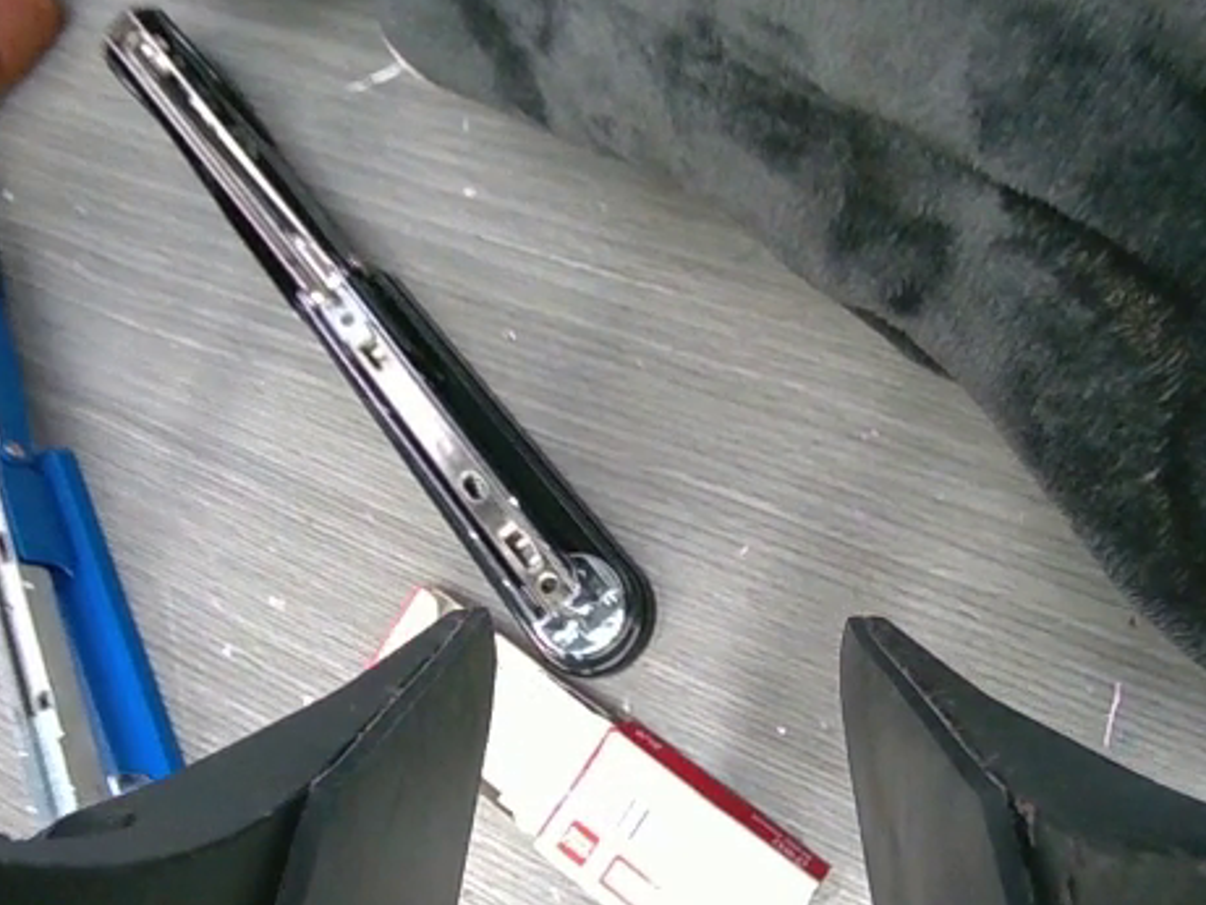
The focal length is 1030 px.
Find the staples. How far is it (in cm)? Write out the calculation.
Pixel: (671, 846)
Edge pixels: (572, 879), (673, 746)
Apparent size = sqrt((673 - 572)**2 + (879 - 746)**2) = 167 px
Real size ~ 4.5 cm
Depth = focal length * real size / apparent size = 1030 * 4.5 / 167 = 27.8 cm
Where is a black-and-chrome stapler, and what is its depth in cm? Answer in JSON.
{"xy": [383, 346], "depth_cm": 30.8}
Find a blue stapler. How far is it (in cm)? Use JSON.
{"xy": [27, 555], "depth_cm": 32.7}
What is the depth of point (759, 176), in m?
0.192
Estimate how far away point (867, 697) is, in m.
0.127
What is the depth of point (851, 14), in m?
0.162
